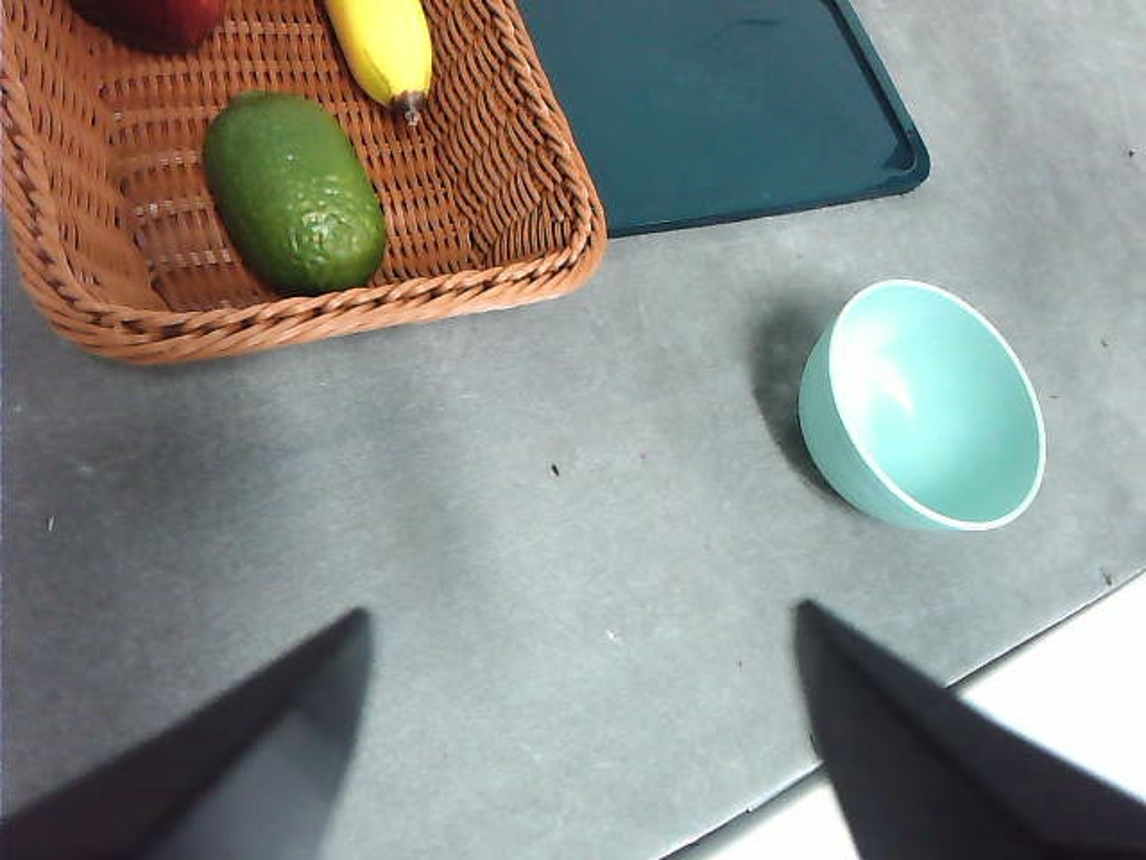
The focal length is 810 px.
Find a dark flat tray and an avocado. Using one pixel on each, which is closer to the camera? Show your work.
Dark flat tray: pixel (717, 99), depth ≈ 46.0 cm
Avocado: pixel (296, 190), depth ≈ 27.5 cm
Comparison: 27.5 < 46.0
Answer: avocado
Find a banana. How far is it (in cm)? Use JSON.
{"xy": [385, 43], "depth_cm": 33.0}
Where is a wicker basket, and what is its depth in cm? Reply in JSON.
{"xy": [521, 269], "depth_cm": 29.9}
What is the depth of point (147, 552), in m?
0.275
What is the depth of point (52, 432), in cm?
27.7
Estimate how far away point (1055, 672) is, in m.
0.411
